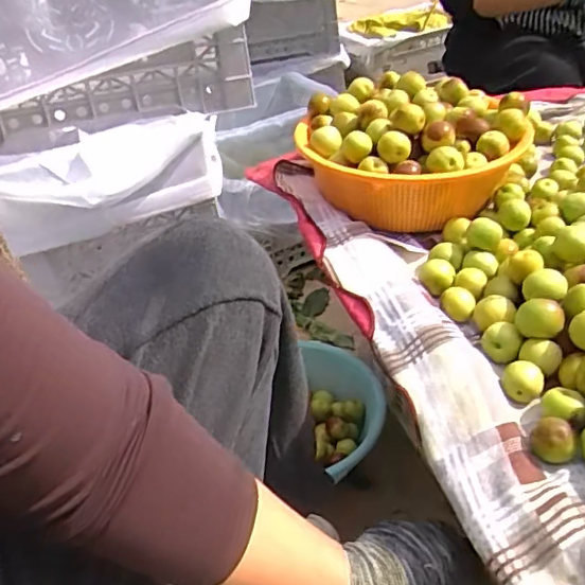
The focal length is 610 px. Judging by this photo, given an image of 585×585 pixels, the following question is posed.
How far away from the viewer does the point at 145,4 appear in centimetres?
73.9

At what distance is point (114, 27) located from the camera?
0.746 meters

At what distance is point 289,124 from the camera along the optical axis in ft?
4.397

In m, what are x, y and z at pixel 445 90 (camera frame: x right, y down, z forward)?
(0.177, -0.233, 0.705)

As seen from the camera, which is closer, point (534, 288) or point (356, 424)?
point (534, 288)

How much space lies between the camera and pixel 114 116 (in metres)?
0.789

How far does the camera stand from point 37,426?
0.262 metres

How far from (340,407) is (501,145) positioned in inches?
18.31

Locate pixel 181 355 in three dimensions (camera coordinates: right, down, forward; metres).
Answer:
(-0.077, 0.044, 0.425)

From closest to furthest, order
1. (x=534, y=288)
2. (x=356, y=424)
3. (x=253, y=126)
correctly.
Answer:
(x=534, y=288) → (x=356, y=424) → (x=253, y=126)

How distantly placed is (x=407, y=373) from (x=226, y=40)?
493 millimetres

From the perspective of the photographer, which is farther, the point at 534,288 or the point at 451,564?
the point at 534,288

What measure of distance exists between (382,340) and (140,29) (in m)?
0.500

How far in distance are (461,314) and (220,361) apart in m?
0.243

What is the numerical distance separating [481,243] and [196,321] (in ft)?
1.058

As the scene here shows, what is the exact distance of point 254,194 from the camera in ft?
3.771

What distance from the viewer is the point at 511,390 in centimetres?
47.7

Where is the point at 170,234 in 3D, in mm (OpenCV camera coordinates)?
(-93, -44, 463)

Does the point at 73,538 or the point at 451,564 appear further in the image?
the point at 451,564

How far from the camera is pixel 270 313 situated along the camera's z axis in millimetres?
473

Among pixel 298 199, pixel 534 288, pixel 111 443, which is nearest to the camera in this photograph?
pixel 111 443

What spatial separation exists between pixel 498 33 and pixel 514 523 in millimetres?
912

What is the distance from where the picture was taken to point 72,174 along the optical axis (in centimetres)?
76.4
